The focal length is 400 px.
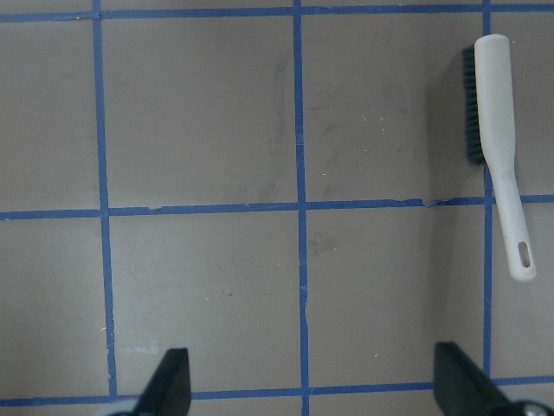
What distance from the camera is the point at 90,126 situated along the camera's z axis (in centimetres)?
48.9

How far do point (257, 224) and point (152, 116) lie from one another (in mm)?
184

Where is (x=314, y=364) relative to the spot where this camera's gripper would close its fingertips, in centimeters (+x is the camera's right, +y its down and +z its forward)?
(3.5, 14.2, 35.7)

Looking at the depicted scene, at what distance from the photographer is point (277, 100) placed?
19.43 inches

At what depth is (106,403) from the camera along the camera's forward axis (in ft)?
1.684

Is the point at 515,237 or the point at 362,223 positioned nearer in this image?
the point at 515,237

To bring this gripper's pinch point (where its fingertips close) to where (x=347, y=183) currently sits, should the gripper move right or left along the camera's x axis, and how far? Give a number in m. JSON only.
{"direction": "right", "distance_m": 0.075}

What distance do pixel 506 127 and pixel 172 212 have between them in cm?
40.3

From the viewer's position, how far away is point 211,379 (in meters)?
0.515

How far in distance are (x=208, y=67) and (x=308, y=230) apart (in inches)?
9.27

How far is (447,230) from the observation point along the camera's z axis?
0.510 metres

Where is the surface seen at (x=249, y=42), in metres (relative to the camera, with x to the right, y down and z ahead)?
(-0.034, -0.202, 0.488)

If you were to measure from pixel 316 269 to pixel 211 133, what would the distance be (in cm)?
21.3

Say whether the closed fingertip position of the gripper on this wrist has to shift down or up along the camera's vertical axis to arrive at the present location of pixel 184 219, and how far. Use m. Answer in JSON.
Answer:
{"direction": "up", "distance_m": 0.045}

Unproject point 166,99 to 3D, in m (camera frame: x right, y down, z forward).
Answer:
(-0.136, -0.134, 0.489)

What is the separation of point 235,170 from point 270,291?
0.522 ft

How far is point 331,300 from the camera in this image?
20.17 inches

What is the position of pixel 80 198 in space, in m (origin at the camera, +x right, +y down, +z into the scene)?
(-0.244, -0.014, 0.494)

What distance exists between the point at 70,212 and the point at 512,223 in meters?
0.514

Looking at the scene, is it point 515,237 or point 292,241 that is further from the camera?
point 292,241

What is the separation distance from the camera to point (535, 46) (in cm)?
49.7

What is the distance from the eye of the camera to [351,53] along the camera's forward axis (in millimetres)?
492

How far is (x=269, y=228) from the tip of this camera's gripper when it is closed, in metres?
0.346

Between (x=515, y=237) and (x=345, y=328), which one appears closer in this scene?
(x=515, y=237)

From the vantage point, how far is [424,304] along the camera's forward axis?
51.6cm
